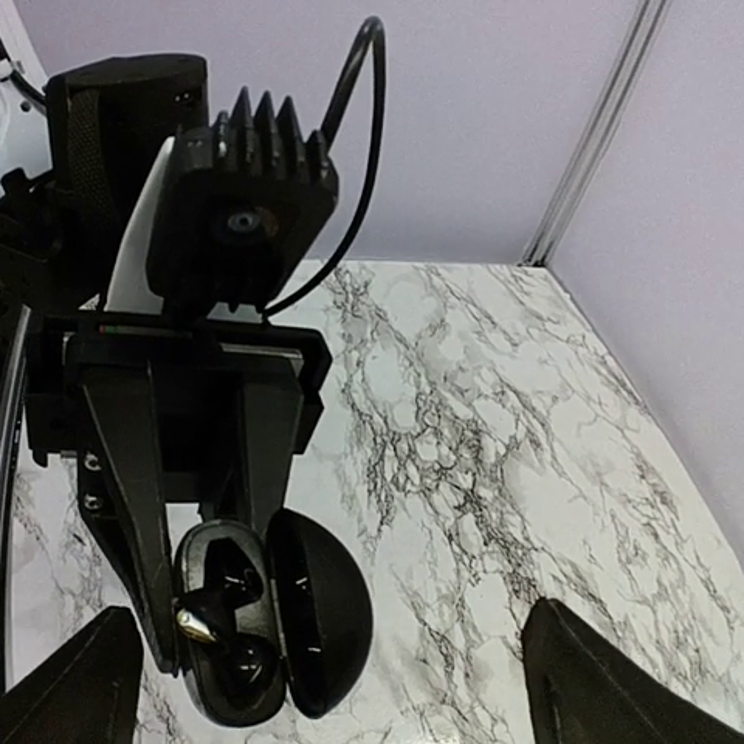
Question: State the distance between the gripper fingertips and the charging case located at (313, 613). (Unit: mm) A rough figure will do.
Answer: 9 mm

